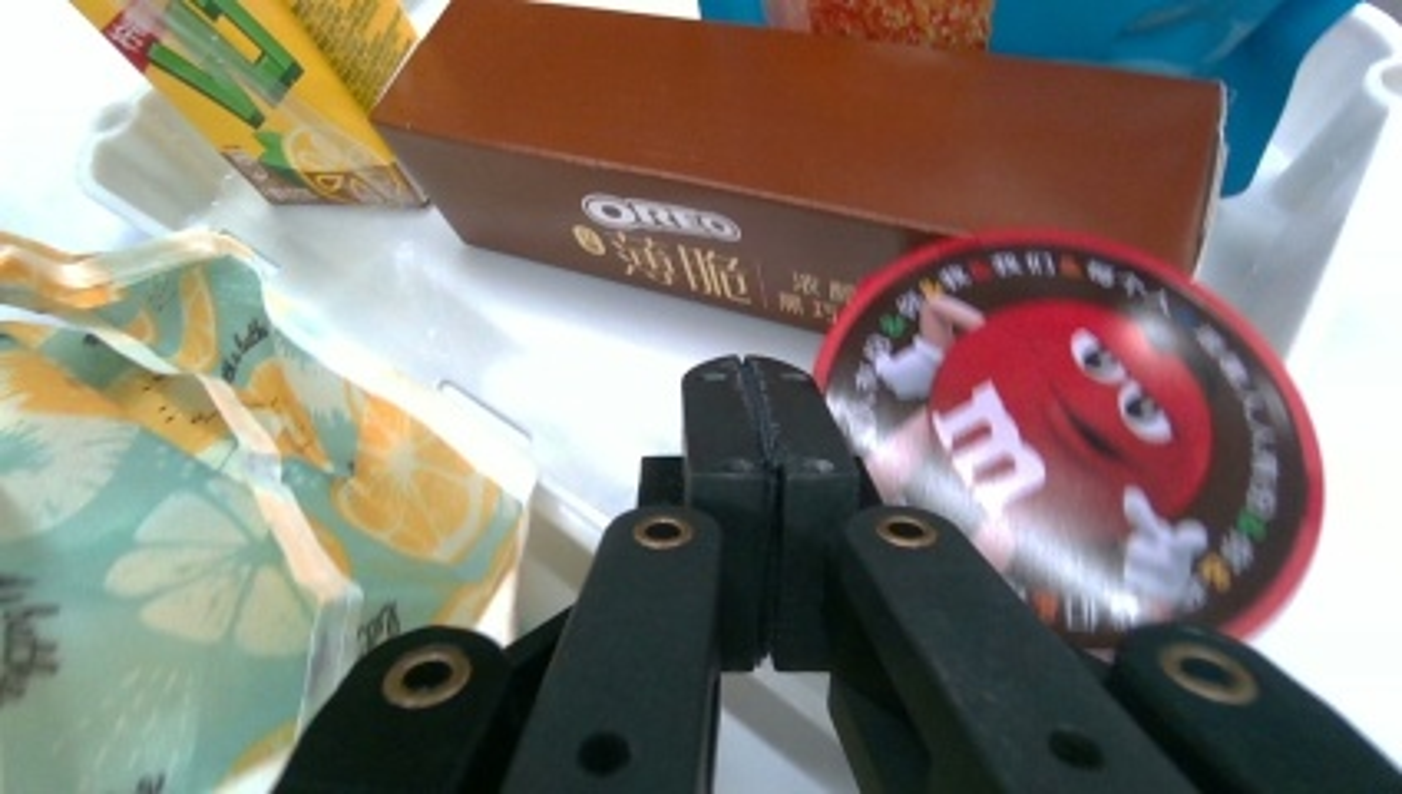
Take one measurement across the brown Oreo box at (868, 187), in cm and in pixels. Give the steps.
Real size ≈ 18.4 cm
Edges: (383, 130), (1204, 228)
Size in the image = √((1204 − 383)² + (228 − 130)²) = 827 px
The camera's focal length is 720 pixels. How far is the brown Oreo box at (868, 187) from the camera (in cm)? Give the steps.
Distance = focal length × real size ÷ size in the image = 720 × 18.4 ÷ 827 = 16.0 cm
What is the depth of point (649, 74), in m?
0.170
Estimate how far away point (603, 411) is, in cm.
19.4
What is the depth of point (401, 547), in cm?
14.3
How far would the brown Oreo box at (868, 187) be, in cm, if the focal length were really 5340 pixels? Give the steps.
Distance = focal length × real size ÷ size in the image = 5340 × 18.4 ÷ 827 = 118.8 cm
